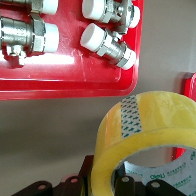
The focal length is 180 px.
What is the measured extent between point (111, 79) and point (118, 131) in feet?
0.85

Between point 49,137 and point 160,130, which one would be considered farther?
point 49,137

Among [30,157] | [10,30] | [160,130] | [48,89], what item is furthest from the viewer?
[30,157]

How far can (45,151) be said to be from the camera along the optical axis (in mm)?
322

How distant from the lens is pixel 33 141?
1.012 ft

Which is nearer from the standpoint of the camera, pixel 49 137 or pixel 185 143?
pixel 185 143

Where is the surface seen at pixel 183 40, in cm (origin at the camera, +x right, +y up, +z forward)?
(24.9, 16.8, 49.8)

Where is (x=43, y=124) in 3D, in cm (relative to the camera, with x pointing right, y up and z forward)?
(-9.2, -4.5, 31.2)

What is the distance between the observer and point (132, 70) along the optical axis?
0.37 meters

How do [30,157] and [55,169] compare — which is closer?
[30,157]

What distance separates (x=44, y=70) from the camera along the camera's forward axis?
298 millimetres

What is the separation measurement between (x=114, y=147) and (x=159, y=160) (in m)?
0.47

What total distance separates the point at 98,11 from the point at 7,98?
0.19 meters

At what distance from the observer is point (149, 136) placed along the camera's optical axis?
107 mm

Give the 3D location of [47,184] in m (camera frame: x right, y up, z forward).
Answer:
(-0.032, -0.055, 0.116)

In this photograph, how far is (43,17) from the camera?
0.28 meters

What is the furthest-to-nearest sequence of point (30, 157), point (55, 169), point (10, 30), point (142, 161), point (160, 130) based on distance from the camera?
point (142, 161), point (55, 169), point (30, 157), point (10, 30), point (160, 130)

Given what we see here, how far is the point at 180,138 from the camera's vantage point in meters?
0.10

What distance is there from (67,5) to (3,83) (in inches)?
6.31

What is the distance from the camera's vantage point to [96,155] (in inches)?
5.07

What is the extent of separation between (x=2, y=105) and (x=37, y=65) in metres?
0.08

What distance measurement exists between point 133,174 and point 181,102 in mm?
93

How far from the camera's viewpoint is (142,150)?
113mm
